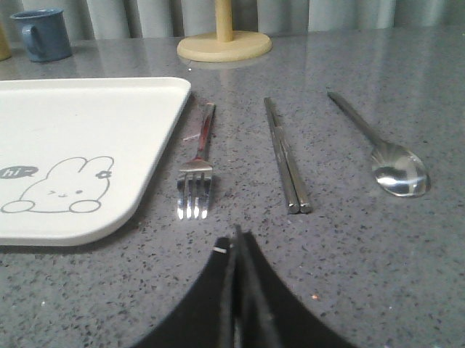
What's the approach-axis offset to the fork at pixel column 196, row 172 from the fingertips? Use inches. 5.1
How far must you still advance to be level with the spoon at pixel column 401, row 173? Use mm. 135
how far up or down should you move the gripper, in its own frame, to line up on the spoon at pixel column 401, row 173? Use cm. 2.2 down
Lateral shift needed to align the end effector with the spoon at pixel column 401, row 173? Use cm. 11.5 to the right
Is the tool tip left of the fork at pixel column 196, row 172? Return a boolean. False
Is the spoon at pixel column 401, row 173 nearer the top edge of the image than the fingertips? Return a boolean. True
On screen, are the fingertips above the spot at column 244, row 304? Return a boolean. True
